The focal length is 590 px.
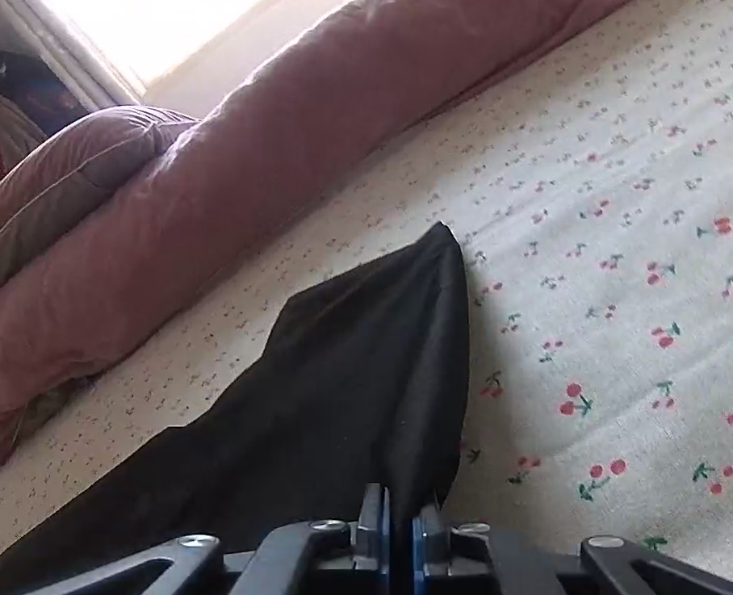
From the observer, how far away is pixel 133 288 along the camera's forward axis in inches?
29.89

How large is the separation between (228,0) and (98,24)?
0.608 m

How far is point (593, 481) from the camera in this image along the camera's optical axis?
0.632 ft

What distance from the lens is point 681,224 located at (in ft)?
0.893

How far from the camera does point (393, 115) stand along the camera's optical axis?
2.454 feet

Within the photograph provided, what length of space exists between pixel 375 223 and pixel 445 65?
0.292m

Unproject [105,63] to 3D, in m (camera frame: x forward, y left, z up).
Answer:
(2.409, 1.156, 1.061)

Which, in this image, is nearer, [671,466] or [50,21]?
[671,466]

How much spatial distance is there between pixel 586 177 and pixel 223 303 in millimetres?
438

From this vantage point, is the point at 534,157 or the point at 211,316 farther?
the point at 211,316

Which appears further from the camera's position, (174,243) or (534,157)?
(174,243)

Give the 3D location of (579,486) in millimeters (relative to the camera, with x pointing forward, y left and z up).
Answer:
(195, -73, -64)

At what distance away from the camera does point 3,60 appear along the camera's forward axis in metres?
2.284

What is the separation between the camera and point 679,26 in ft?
1.699

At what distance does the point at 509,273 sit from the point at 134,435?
15.44 inches

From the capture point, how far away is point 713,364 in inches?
7.67

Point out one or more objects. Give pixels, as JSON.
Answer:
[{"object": "pants", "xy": [366, 372]}]

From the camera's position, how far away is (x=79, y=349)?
2.613ft
